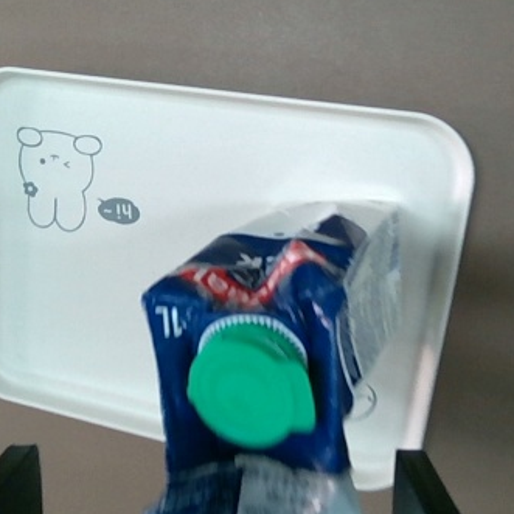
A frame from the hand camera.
Determine the lateral and vertical displacement of the end effector required to align it with the tray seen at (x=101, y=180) in the gripper's own frame.
left 0.088 m, then up 0.075 m
From the fingertips, how far forward (along the gripper axis) is the tray?
about 0.224 m
How big is the sideways gap from the hand to the green cap, and which way?
right 0.008 m
Would the jaws have to travel up or down in the wrist-cam image to be aimed directly at the green cap?
up
